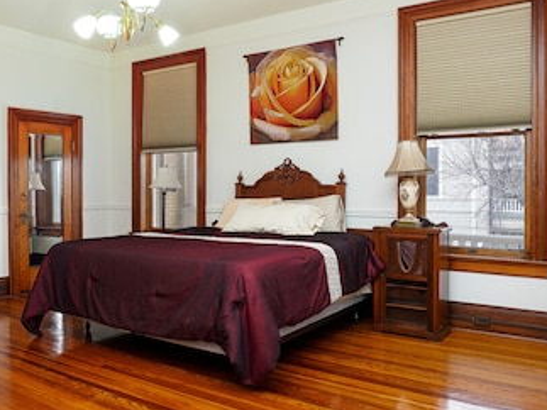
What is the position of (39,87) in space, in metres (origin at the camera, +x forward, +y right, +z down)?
(5.69, -2.57, -1.30)

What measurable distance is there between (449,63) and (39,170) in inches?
165

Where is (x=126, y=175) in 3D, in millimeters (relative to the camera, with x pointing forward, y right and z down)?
(6516, -1810, -361)

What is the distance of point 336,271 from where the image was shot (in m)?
3.97

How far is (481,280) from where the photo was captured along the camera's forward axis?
4700 millimetres

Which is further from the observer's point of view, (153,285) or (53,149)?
(53,149)

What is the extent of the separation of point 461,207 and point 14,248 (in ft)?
14.1

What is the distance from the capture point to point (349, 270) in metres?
4.17

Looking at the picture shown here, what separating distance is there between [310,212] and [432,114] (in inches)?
51.1

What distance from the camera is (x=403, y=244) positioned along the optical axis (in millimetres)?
4494

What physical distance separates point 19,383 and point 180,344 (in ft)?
3.47

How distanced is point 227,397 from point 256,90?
3427 mm

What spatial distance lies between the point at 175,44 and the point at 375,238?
319cm

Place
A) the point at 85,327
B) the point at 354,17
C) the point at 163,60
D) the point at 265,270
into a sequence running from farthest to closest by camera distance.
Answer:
the point at 163,60 → the point at 354,17 → the point at 85,327 → the point at 265,270

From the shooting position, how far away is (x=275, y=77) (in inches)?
216

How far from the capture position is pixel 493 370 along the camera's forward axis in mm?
3629

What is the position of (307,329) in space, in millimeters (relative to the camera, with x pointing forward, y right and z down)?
(4001, 217, 878)

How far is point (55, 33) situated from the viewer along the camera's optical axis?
559cm

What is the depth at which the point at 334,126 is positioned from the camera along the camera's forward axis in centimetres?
524

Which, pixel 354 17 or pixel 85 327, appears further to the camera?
pixel 354 17

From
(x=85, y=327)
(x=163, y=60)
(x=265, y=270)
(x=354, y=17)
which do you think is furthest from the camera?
(x=163, y=60)

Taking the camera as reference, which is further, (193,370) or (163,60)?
(163,60)

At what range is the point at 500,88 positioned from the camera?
15.1ft
